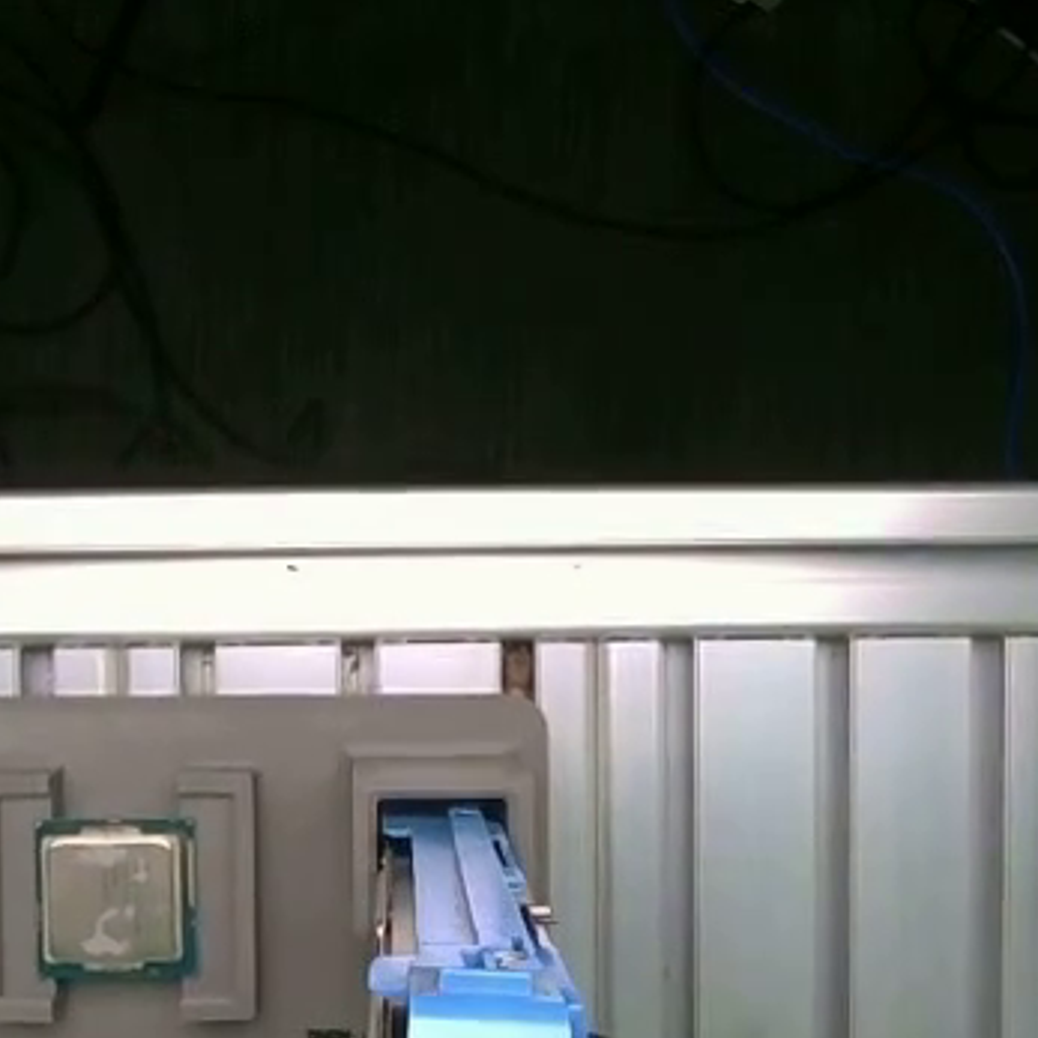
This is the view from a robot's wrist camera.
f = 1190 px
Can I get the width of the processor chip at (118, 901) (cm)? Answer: approximately 4 cm
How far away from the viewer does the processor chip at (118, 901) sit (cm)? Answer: approximately 28 cm
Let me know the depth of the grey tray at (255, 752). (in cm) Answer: approximately 29 cm
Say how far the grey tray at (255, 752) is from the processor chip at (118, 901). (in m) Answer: approximately 0.05 m
